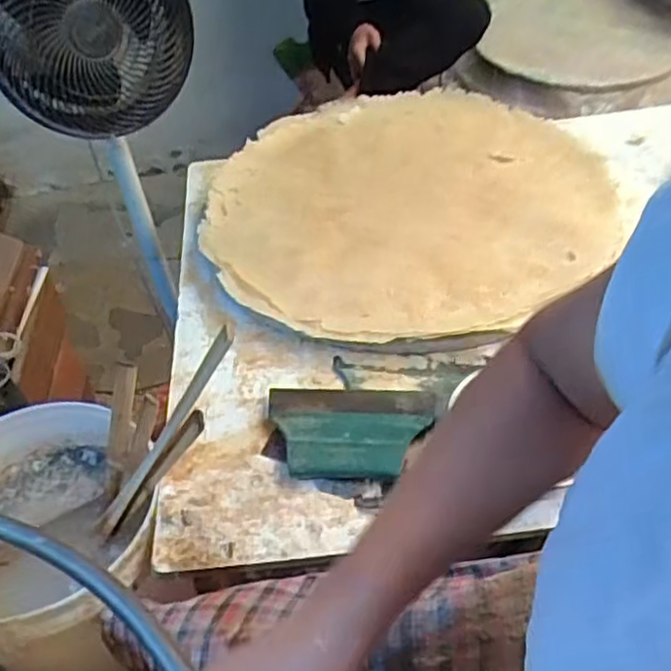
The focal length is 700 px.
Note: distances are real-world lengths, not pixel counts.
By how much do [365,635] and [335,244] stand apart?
0.720 meters

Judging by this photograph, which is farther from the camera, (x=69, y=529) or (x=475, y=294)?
(x=475, y=294)

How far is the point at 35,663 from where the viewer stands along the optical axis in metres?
0.728

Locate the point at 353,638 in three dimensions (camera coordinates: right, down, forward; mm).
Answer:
(10, 164, 379)

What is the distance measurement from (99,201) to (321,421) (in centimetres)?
205.7

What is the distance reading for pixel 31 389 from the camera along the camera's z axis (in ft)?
5.611

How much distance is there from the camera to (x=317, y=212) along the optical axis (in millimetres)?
1084

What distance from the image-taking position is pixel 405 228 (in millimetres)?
1036

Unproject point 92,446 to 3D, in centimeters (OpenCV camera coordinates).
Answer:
(-31.7, 14.6, 91.4)

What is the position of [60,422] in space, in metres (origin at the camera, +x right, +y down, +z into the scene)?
(-0.348, 0.110, 0.885)

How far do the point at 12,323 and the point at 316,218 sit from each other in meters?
0.704

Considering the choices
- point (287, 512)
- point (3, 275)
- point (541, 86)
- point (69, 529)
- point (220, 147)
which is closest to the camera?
point (287, 512)

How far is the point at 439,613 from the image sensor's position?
52.8 centimetres

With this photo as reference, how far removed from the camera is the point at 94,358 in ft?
5.924

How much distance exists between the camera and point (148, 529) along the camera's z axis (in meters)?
0.741

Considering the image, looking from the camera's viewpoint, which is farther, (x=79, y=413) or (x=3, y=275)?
(x=3, y=275)

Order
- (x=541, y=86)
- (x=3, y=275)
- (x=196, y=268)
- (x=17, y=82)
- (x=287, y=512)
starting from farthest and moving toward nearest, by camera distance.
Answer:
1. (x=541, y=86)
2. (x=3, y=275)
3. (x=196, y=268)
4. (x=17, y=82)
5. (x=287, y=512)

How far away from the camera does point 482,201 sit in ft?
3.448

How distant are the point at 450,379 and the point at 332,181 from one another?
0.441 metres

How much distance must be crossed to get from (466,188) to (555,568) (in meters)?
0.812

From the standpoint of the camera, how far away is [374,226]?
1052 mm

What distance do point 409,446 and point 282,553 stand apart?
0.181 m

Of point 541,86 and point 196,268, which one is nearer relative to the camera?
point 196,268
